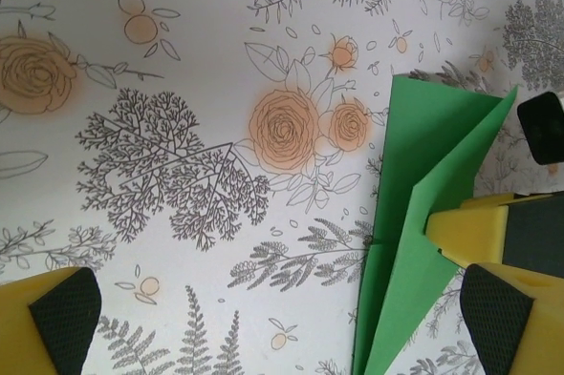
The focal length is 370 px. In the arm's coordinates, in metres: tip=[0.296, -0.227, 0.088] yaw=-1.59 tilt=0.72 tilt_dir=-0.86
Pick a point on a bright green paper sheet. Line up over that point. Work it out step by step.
Bright green paper sheet: at (444, 127)
Spot straight below the gripper: (181, 230)
Offset right in the picture ≈ 0.171 m
Offset up in the picture ≈ 0.045 m
Picture right, in the arm's axes = (cos(yaw), sin(yaw)) = (cos(-1.59), sin(-1.59)) = (-0.019, -1.000)
Picture up, in the arm's axes = (-sin(yaw), cos(yaw)) = (1.000, -0.019)
Move = offset right * picture right + offset up * picture up = 0.171 * (-0.019, -1.000) + 0.045 * (1.000, -0.019) = (0.042, -0.172) m
Target = tip + move = (0.296, -0.227) + (0.042, -0.172) = (0.338, -0.399) m
Length of the move = sqrt(0.042^2 + (-0.172)^2) = 0.177 m
Lined up already (within 0.02 m)? 0.177 >= 0.02, so no
